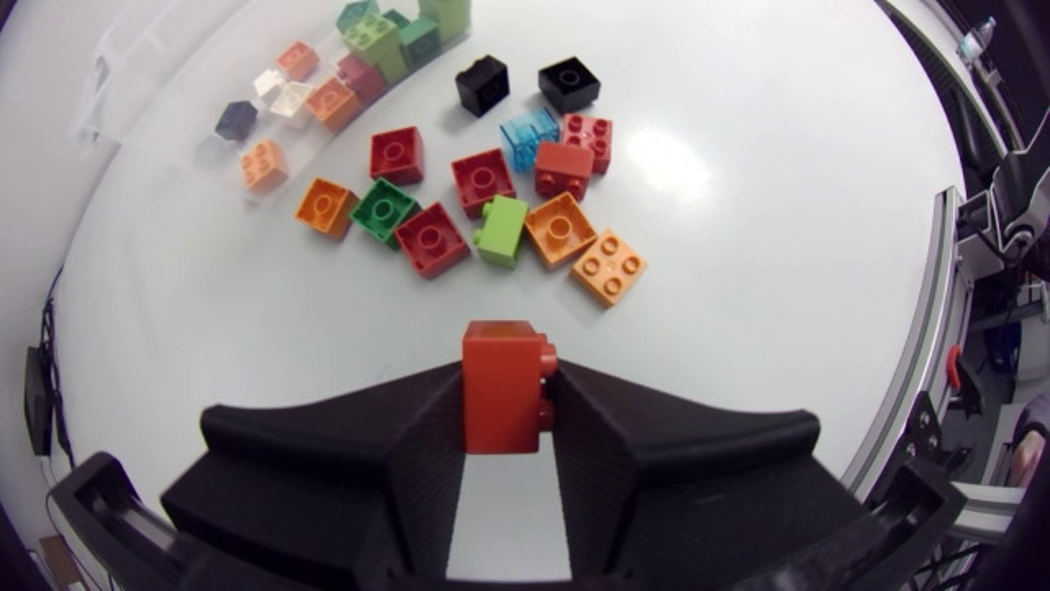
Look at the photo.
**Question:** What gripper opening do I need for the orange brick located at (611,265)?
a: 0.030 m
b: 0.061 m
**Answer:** a: 0.030 m

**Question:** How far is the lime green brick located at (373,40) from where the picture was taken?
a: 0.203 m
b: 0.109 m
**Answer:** a: 0.203 m

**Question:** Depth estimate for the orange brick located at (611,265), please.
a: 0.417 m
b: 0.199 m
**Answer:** b: 0.199 m

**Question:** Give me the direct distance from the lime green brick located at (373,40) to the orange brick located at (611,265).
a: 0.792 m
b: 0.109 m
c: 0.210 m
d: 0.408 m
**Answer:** c: 0.210 m

